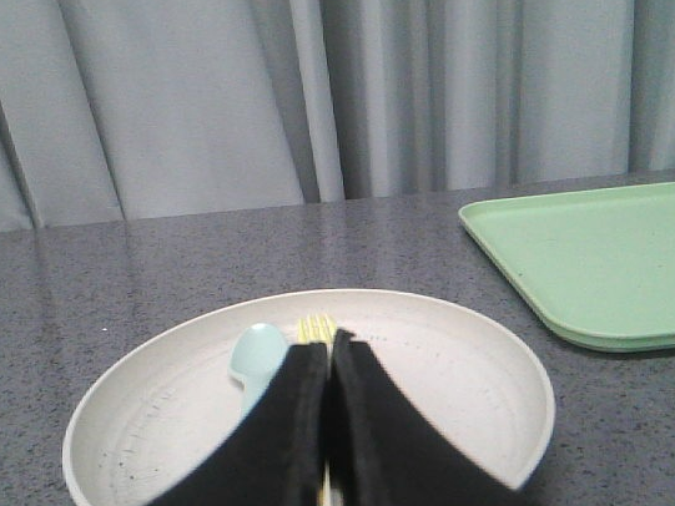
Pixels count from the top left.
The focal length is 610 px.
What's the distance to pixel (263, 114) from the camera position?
around 24.4in
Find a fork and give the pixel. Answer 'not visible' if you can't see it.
(318, 330)
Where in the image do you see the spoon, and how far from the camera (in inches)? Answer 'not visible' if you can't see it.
(253, 357), 12.8in
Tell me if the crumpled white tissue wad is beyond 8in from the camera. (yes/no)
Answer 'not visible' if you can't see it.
not visible
